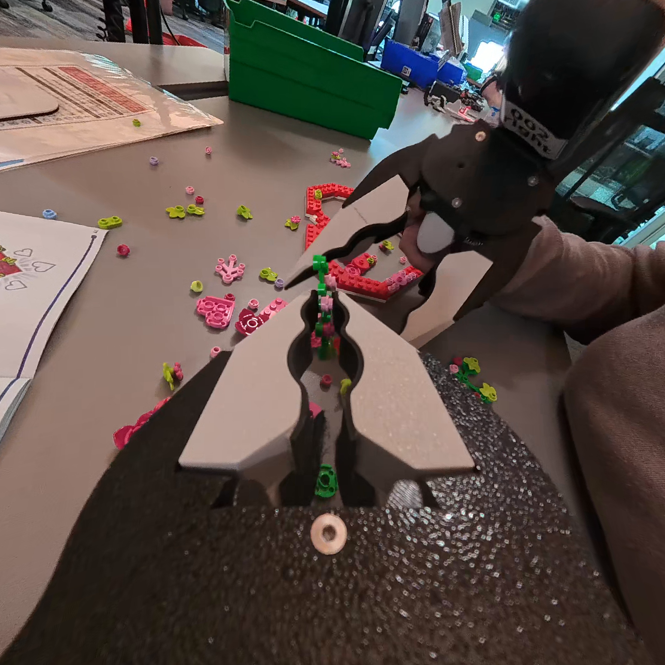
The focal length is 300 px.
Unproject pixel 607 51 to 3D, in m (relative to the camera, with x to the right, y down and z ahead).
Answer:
(0.087, -0.089, 0.096)

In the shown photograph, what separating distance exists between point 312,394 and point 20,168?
28.7cm

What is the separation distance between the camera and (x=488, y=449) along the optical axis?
0.07 metres

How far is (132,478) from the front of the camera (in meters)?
0.06

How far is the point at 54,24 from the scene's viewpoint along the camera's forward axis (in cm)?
241.2

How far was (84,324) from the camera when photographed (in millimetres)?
169

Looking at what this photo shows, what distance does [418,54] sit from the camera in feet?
4.75

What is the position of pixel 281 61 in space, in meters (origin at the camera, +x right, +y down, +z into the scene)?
(-0.077, -0.403, 0.435)

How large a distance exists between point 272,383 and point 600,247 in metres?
0.36

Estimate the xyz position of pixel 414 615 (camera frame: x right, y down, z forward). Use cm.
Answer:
(1.1, 3.9, 4.3)

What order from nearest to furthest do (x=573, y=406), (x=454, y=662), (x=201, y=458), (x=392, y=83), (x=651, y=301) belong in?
1. (x=454, y=662)
2. (x=201, y=458)
3. (x=573, y=406)
4. (x=651, y=301)
5. (x=392, y=83)

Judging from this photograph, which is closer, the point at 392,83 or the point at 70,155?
the point at 70,155

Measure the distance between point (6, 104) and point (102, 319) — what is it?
0.883 feet

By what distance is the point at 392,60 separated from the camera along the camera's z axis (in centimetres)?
147.6

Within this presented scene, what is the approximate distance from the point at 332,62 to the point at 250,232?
1.217ft

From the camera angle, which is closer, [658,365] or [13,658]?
[13,658]

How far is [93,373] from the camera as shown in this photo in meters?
0.15

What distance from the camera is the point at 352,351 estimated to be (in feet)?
0.33

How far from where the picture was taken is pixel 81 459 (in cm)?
13.2

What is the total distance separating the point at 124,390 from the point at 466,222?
0.21m

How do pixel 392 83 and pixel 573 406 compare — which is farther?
pixel 392 83

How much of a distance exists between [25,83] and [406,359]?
0.47 meters

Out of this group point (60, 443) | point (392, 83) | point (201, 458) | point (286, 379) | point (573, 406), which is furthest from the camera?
point (392, 83)
